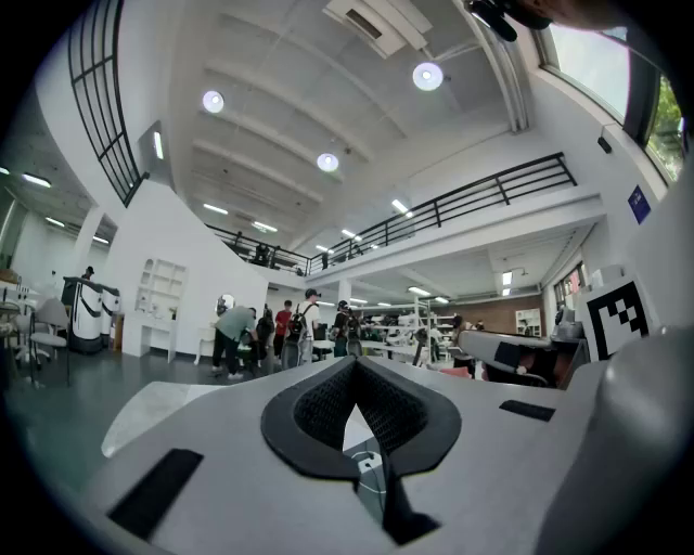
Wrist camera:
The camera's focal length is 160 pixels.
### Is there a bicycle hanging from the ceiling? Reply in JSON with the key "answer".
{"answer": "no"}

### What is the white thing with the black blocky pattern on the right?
It is a square marker, like a printed fiducial tag.

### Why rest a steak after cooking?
Resting lets the juices settle, so less runs out when the steak is cut.

### For this image, is the railed balcony at x=476, y=195 less than 20 ft away from the camera?
yes

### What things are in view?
In view are a black and grey gripper, several people, railings, ceiling lights, white shelves, chairs, windows and a black-and-white marker.

### Check: the surface at x=421, y=270 nearer than 30 ft to camera?
yes

